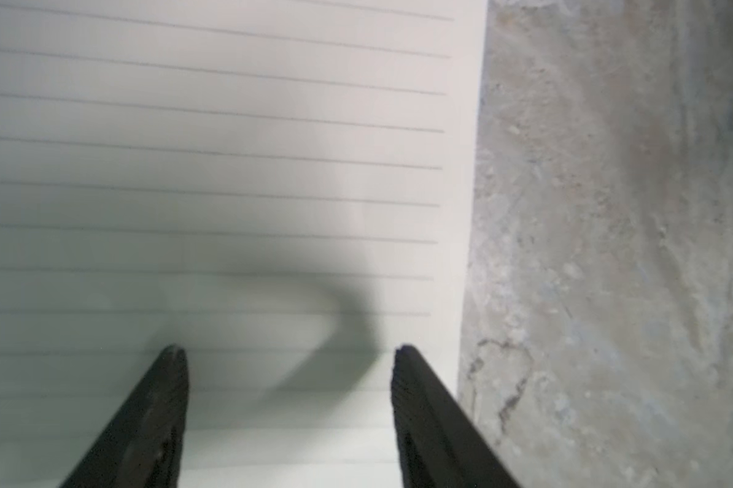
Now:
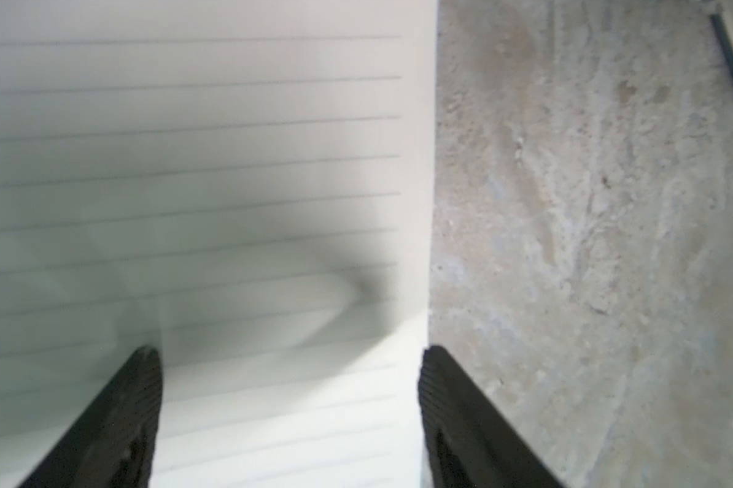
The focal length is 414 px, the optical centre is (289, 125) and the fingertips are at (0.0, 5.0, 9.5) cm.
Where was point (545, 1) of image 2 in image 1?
[678, 106]
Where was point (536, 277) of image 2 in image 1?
[684, 362]
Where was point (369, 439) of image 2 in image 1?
out of view
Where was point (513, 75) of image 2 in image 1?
[654, 171]
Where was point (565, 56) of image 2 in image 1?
[698, 153]
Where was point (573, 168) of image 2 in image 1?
[712, 256]
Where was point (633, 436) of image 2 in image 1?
out of view
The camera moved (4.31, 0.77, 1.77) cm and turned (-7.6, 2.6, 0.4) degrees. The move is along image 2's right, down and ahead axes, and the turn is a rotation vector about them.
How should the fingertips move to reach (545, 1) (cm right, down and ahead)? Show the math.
In image 1: (678, 106)
Lens distortion: small
Without the rotation = (678, 106) rotated by (7.6, -2.6, -0.4) degrees = (649, 50)
Parallax in x = 649 - 545 = 104 px
Pixels from centre = 649 - 289 = 360 px
Depth = (focal length · move right - pixels from centre · move ahead) / parallax = (414 · 4.31 - 360 · 1.77) / 104 = (1784.34 - 637.2) / 104 = 1147.14 / 104 = 11.0 cm
Right of the camera ≈ 6.8 cm
Down from the camera ≈ -3.1 cm
From the fingertips = (right, down, depth) - fingertips = (6.8, -3.1, 11.0) - (0.0, 5.0, 9.5) = (6.8, -8.1, 1.5) cm
Between the fingers? no
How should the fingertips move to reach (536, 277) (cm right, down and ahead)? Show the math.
In image 1: (684, 362)
Lens distortion: small
Without the rotation = (684, 362) rotated by (7.6, -2.6, -0.4) degrees = (629, 284)
Parallax in x = 629 - 536 = 93 px
Pixels from centre = 629 - 289 = 340 px
Depth = (focal length · move right - pixels from centre · move ahead) / parallax = (414 · 4.31 - 340 · 1.77) / 93 = (1784.34 - 601.8) / 93 = 1182.54 / 93 = 12.7 cm
Right of the camera ≈ 7.6 cm
Down from the camera ≈ 4.4 cm
From the fingertips = (right, down, depth) - fingertips = (7.6, 4.4, 12.7) - (0.0, 5.0, 9.5) = (7.6, -0.6, 3.2) cm
Between the fingers? no
